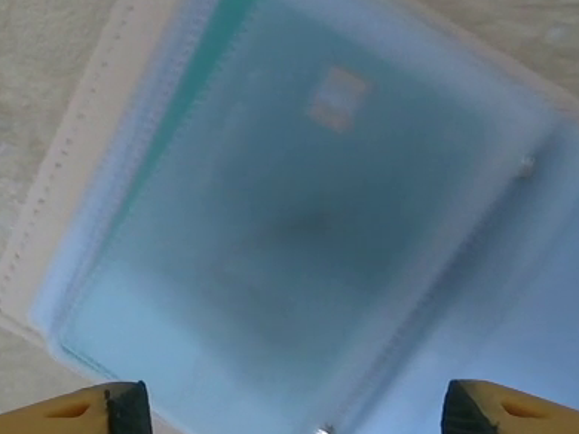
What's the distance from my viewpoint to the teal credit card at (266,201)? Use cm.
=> 11.6 cm
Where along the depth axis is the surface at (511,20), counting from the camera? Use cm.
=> 10.8 cm
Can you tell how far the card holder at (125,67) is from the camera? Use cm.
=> 12.2 cm
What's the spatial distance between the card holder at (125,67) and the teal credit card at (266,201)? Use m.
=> 0.041 m
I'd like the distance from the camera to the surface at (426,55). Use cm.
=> 10.9 cm
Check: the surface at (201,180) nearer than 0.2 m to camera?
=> Yes
